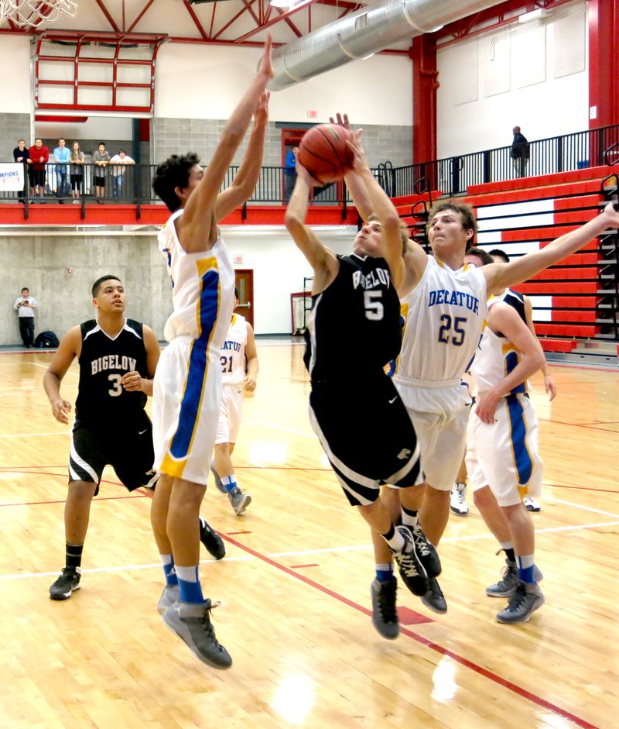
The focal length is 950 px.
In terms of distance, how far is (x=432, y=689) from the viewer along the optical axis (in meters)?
3.63

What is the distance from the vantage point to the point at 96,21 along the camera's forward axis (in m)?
25.5

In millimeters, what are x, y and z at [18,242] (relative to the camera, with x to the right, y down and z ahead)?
(-7934, -3317, 25891)

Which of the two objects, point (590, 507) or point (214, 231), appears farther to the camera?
point (590, 507)

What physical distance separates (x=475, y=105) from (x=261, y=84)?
2343 centimetres

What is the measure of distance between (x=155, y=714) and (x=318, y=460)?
551 centimetres

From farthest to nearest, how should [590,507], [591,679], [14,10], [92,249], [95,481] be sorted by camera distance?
[92,249]
[14,10]
[590,507]
[95,481]
[591,679]

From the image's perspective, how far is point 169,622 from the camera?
12.2 feet

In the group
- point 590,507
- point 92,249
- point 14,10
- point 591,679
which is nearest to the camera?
point 591,679

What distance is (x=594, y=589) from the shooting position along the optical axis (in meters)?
4.91

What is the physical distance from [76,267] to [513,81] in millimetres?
12771

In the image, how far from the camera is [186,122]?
26438mm

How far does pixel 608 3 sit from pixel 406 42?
795 centimetres

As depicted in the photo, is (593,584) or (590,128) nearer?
(593,584)

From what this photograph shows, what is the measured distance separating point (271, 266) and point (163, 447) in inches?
963

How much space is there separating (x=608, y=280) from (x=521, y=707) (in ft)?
53.4

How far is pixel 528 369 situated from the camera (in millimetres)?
4520

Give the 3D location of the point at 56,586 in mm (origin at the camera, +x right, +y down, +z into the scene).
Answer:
(-1310, 1144, 4902)

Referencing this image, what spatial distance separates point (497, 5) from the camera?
23.9 m

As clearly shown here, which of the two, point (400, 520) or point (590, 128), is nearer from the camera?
point (400, 520)

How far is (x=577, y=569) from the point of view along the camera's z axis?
525cm

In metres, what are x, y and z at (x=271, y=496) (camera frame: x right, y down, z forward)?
(-0.30, 1.03, 7.35)

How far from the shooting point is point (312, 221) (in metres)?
25.5
